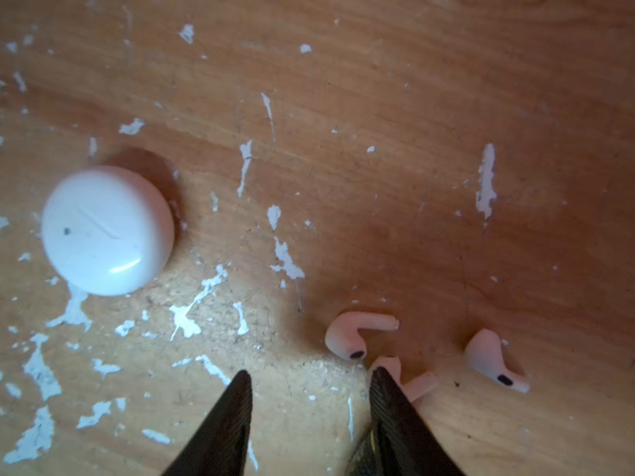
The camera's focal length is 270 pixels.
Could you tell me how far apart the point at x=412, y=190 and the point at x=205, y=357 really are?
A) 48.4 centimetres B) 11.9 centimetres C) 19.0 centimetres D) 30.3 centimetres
B
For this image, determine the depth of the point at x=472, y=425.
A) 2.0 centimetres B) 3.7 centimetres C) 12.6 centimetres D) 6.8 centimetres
C
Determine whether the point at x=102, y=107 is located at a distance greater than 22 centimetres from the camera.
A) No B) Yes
A
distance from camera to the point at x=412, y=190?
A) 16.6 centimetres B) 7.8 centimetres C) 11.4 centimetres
C
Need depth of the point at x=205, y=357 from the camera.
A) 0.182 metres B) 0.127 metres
B
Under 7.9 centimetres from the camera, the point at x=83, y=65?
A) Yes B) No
B
